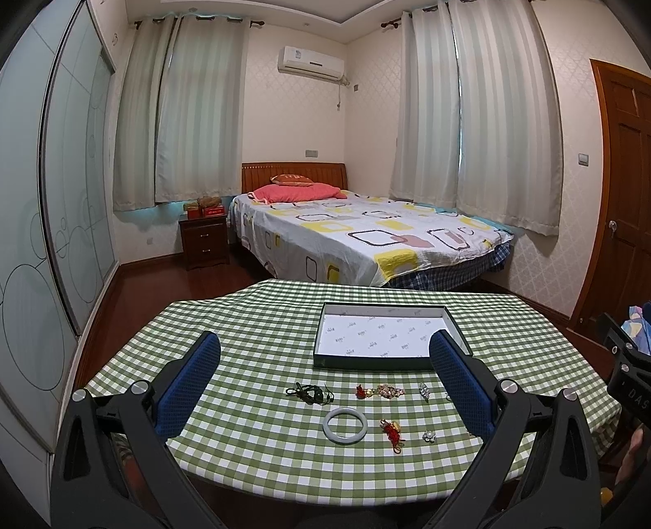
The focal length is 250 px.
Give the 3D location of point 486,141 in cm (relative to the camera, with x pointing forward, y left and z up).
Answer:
(148.7, -123.8, 94.2)

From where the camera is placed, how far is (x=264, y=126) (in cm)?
244.5

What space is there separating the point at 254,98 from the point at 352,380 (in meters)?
2.84

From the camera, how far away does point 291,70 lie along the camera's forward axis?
91.05 inches

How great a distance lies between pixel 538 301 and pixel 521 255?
0.39m

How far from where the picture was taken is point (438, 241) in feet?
3.91

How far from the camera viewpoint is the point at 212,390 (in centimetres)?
38.5

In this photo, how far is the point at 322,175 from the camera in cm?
297.1

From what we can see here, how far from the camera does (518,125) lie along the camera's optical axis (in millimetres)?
1227

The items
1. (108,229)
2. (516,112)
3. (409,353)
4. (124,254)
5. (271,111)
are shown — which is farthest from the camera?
(271,111)

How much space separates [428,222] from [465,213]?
601 mm

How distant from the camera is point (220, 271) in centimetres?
213.7

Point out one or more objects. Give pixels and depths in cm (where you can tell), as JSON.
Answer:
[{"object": "shallow tray", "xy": [452, 328]}, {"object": "table", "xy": [252, 359], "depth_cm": 47.8}]

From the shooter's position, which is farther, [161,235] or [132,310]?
[161,235]

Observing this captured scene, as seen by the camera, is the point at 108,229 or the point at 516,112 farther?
the point at 108,229

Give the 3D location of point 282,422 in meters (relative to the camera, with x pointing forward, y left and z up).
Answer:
(0.339, 0.067, -0.249)

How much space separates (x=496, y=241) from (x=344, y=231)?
1.09 metres

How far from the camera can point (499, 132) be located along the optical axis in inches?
53.96
